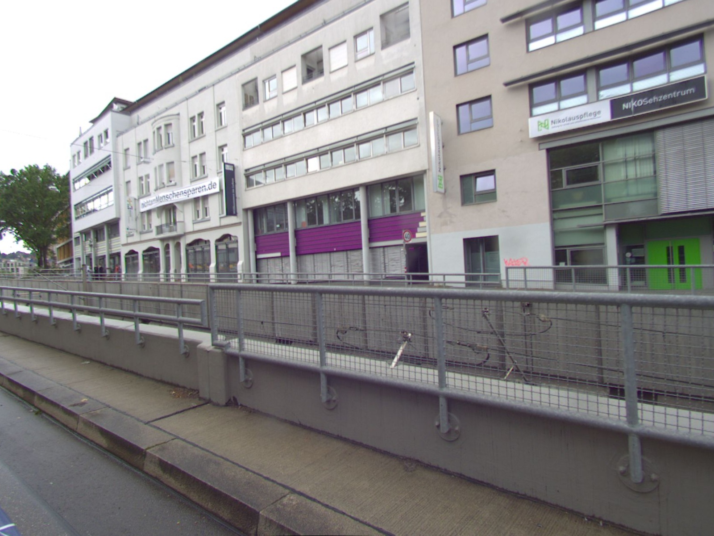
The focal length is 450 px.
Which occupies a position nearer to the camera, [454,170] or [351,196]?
[454,170]

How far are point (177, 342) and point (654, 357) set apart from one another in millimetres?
17310

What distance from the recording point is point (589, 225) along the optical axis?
20.8 m

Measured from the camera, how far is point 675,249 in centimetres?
2016

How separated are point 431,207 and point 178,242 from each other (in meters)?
25.2

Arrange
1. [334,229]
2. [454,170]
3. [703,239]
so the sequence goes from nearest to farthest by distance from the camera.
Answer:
[703,239] < [454,170] < [334,229]

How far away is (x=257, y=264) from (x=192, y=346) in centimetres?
1633

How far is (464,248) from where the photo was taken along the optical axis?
23.7 m

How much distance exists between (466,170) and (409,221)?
4348 mm

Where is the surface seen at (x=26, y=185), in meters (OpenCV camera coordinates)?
(-53.18, -12.99, 67.75)

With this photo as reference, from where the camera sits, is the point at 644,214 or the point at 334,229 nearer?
the point at 644,214

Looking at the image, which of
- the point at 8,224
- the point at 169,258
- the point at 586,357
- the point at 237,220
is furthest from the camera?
the point at 8,224

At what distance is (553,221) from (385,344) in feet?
42.4

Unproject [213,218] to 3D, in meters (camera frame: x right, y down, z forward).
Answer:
(-12.00, -3.99, 36.25)

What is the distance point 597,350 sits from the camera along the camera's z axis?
9.57m

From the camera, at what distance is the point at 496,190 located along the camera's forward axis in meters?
22.6

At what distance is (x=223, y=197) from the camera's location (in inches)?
1411

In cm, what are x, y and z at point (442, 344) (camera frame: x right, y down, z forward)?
(219, 191, 1166)

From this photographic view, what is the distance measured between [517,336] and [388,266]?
55.6ft

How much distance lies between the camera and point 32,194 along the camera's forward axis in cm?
6485

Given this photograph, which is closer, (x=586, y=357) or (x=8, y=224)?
(x=586, y=357)

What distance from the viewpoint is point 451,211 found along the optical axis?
2391cm

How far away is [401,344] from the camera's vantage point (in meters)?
12.4
